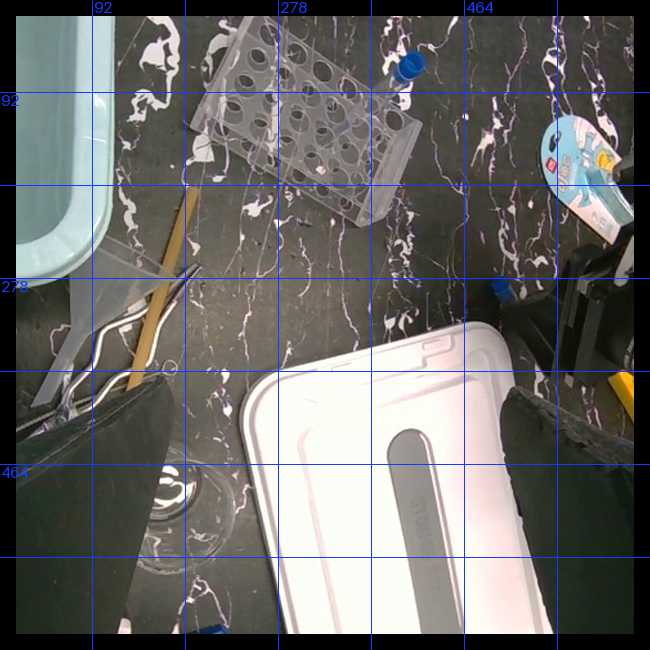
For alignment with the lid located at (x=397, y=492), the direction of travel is right.
